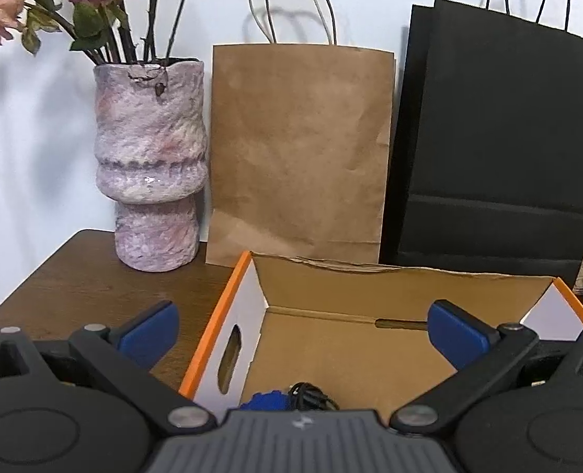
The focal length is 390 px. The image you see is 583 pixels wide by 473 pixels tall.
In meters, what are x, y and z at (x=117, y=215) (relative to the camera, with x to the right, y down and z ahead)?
(-0.206, -0.022, 0.431)

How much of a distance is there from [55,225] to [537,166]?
0.690 metres

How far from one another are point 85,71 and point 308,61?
1.040 feet

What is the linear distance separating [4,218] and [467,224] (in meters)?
0.734

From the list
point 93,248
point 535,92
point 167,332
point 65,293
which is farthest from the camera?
point 93,248

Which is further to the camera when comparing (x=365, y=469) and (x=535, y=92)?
(x=535, y=92)

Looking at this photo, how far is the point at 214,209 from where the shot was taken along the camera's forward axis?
0.472 metres

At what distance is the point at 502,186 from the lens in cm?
36.5

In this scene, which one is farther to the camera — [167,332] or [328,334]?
[328,334]

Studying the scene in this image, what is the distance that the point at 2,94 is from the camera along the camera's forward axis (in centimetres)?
47.2

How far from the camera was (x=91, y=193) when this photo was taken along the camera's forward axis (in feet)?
1.740

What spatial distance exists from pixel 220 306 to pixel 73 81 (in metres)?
0.410

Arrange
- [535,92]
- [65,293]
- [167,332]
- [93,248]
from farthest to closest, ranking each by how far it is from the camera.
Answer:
[93,248]
[65,293]
[535,92]
[167,332]

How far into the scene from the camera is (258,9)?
1.330 feet

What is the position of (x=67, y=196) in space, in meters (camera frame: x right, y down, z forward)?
(-0.351, -0.057, 0.538)

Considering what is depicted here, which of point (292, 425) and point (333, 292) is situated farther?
point (333, 292)

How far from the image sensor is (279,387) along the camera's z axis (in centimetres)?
31.0

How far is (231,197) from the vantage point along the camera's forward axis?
45.7 cm

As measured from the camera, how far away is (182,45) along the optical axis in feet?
1.415

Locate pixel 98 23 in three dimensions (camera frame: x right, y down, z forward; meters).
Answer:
(-0.202, -0.214, 0.322)

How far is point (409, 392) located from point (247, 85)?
1.155 ft

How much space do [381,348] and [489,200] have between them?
0.190 metres

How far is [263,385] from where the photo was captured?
1.016 feet
